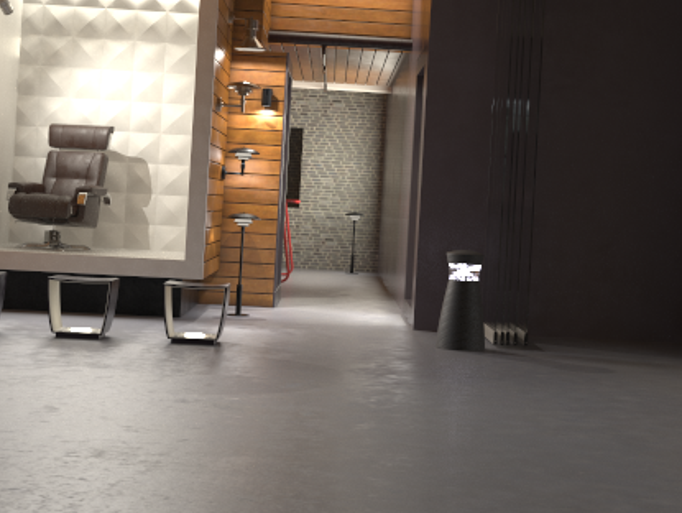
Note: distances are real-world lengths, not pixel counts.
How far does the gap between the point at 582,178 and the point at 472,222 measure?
0.96 metres

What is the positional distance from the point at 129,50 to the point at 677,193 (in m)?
5.02

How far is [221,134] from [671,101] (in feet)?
12.5

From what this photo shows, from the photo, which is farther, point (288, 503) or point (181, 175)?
point (181, 175)

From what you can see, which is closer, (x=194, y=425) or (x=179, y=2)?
(x=194, y=425)

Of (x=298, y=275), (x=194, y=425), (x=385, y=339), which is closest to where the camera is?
(x=194, y=425)

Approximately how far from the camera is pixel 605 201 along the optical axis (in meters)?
11.6

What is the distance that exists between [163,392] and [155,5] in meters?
6.49

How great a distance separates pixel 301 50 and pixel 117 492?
10.4 meters

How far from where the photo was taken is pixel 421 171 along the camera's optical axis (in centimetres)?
1164

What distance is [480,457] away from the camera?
230 inches

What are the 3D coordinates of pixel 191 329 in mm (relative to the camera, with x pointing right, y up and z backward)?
(-1085, -528, -10729)

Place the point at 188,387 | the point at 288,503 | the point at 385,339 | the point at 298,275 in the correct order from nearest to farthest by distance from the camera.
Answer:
the point at 288,503 → the point at 188,387 → the point at 385,339 → the point at 298,275

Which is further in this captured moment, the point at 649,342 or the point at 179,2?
the point at 179,2

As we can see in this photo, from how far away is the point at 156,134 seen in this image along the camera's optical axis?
1312cm

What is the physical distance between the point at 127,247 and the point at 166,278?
1.58 m

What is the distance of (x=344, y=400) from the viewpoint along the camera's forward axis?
7340 mm

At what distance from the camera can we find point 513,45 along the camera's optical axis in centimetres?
1062

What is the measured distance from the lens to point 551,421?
694 centimetres

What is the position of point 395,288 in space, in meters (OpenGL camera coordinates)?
(0.57, -0.33, -15.12)

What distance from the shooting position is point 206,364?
28.3 ft

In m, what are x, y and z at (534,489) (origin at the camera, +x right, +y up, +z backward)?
(0.70, -0.83, -5.24)

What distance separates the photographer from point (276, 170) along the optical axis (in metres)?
13.2
